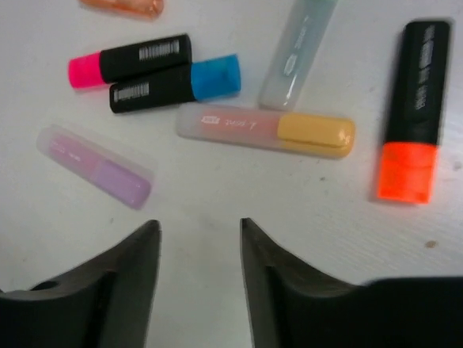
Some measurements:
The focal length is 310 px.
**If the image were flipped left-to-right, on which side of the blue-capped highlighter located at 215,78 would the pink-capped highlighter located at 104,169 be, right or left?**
right

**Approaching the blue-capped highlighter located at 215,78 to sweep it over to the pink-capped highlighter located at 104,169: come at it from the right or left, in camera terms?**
right

